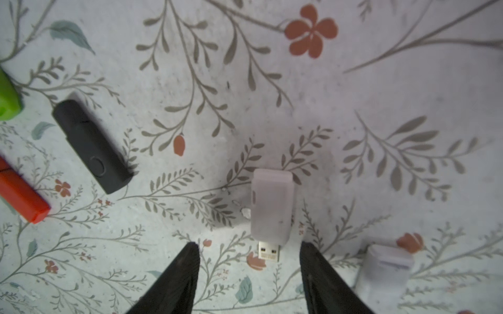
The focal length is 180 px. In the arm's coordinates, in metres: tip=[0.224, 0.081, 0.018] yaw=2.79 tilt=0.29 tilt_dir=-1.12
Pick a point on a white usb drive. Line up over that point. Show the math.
White usb drive: pixel (272, 206)
Where the gripper would land: (254, 240)
Error right in the picture ≈ 0.010 m
Error up in the picture ≈ 0.027 m
Picture right, in the arm's axes = (cos(yaw), sin(yaw)) = (cos(2.79), sin(2.79)) = (-0.939, 0.344)
Picture up, in the arm's axes = (-sin(yaw), cos(yaw)) = (-0.344, -0.939)
Move = error right × picture right + error up × picture up = 0.010 × (-0.939, 0.344) + 0.027 × (-0.344, -0.939) = (-0.019, -0.022) m
Target = tip + move = (0.224, 0.081) + (-0.019, -0.022) = (0.205, 0.059) m
Length of the move = √((-0.019)² + (-0.022)²) = 0.029 m
Lined up before moving (within 0.02 m)? 0.029 ≥ 0.02, so no
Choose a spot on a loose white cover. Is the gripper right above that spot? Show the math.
Loose white cover: pixel (385, 268)
Where the gripper would land: (254, 240)
Error right in the picture ≈ 0.065 m
Error up in the picture ≈ 0.003 m
Picture right, in the arm's axes = (cos(yaw), sin(yaw)) = (cos(2.79), sin(2.79)) = (-0.939, 0.344)
Picture up, in the arm's axes = (-sin(yaw), cos(yaw)) = (-0.344, -0.939)
Move = error right × picture right + error up × picture up = 0.065 × (-0.939, 0.344) + 0.003 × (-0.344, -0.939) = (-0.062, 0.020) m
Target = tip + move = (0.224, 0.081) + (-0.062, 0.020) = (0.162, 0.101) m
Length of the move = √((-0.062)² + 0.020²) = 0.065 m
Lined up (within 0.02 m)? 0.065 ≥ 0.02, so no
